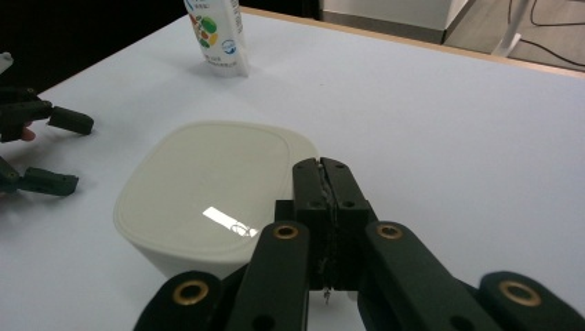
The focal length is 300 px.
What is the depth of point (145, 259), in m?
0.239
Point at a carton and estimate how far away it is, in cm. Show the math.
Pixel: (214, 35)
Endpoints: (197, 40), (244, 34)
Span in the image = √((244 - 197)² + (40 - 34)²) = 47 px
Actual span ≈ 5.8 cm
Depth = focal length × actual span / span in the image = 300 × 5.8 / 47 = 37.0 cm
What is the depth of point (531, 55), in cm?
139.4
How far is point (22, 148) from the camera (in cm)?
35.0
